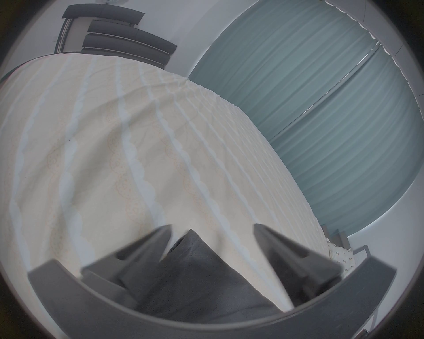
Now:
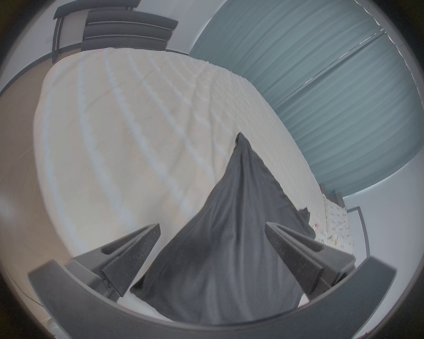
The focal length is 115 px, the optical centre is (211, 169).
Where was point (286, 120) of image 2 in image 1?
[284, 154]
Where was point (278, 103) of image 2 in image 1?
[275, 135]
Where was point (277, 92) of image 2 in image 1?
[274, 123]
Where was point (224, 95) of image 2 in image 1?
[190, 115]
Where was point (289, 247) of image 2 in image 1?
on the gripper
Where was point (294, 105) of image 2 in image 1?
[293, 137]
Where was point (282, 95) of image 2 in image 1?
[280, 126]
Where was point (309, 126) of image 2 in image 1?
[310, 160]
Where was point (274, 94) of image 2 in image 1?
[271, 125]
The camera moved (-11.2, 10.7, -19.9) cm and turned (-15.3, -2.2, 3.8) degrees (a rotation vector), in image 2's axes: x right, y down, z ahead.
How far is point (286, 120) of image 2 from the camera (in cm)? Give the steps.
Match in image 1: (284, 154)
Lens distortion: too large to triangulate
Estimated depth ≈ 122.1 cm
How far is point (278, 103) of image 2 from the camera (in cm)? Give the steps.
Match in image 1: (275, 135)
Lens distortion: too large to triangulate
Estimated depth ≈ 117.3 cm
